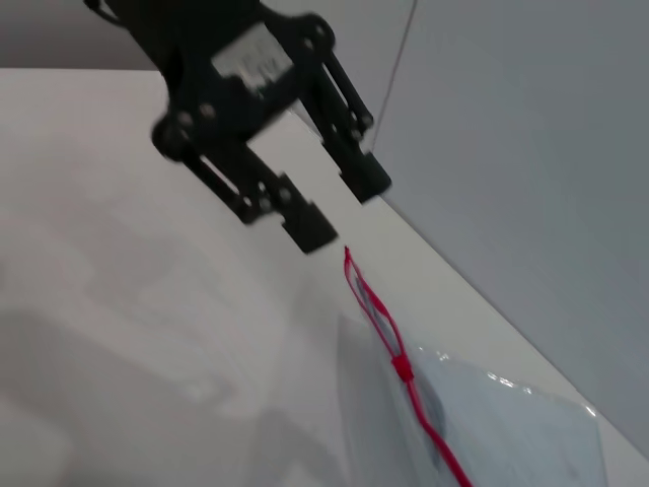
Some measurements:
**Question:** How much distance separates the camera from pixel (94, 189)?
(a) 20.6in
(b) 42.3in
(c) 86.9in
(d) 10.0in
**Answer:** (a) 20.6in

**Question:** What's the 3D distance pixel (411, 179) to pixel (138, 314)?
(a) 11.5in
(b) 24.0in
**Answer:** (a) 11.5in

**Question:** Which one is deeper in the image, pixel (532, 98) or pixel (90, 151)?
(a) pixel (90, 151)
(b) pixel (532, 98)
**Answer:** (a) pixel (90, 151)

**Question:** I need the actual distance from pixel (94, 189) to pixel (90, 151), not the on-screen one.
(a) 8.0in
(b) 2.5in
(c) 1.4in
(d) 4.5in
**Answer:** (b) 2.5in

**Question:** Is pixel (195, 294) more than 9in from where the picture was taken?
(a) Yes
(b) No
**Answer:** (a) Yes

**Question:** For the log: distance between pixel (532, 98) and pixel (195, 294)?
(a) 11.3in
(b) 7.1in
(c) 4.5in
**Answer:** (a) 11.3in

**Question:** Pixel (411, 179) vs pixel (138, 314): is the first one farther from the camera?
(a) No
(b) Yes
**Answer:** (b) Yes

